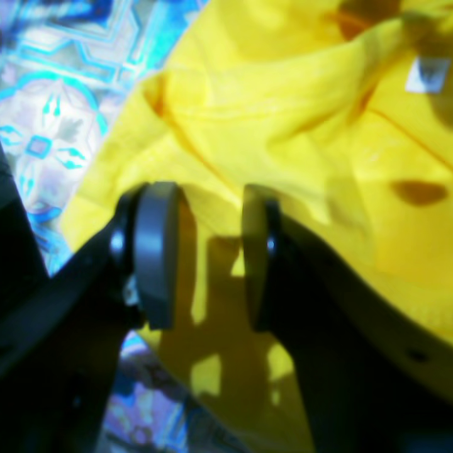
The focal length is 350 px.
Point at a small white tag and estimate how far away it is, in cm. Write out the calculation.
Location: (426, 75)
Edge pixels: (426, 93), (429, 57)
Size in pixels = sqrt((429 - 426)^2 + (93 - 57)^2) = 36 px
Real size ≈ 1.4 cm
Distance = focal length * real size / size in pixels = 350 * 1.4 / 36 = 13.6 cm
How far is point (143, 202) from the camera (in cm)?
9.5
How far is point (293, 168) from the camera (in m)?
0.130
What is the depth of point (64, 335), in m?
0.066
